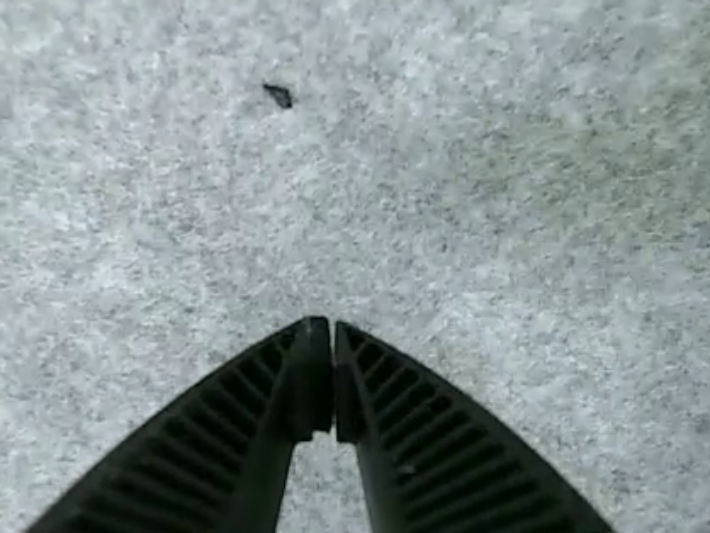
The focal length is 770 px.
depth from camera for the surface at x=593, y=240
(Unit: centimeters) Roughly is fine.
The depth is 17 cm.

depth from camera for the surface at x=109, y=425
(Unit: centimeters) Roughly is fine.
The depth is 20 cm.

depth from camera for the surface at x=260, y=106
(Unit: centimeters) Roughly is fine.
The depth is 15 cm.

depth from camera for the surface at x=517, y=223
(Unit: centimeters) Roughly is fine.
The depth is 17 cm.

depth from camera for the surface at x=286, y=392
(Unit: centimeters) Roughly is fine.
The depth is 11 cm.

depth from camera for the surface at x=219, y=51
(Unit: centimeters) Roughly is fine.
The depth is 15 cm.

